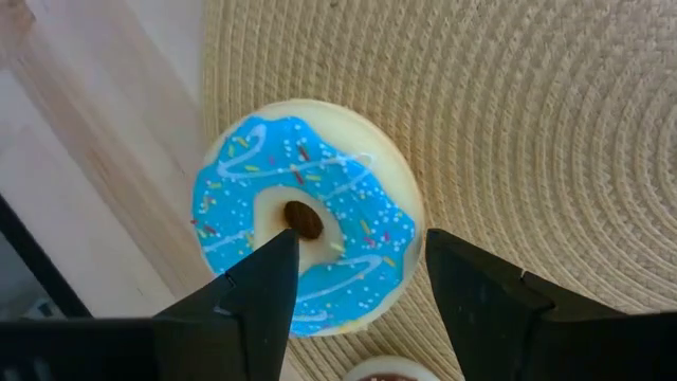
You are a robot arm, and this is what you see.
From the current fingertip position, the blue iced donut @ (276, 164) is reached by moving three centimetres to the left, three centimetres up and one centimetre forward.
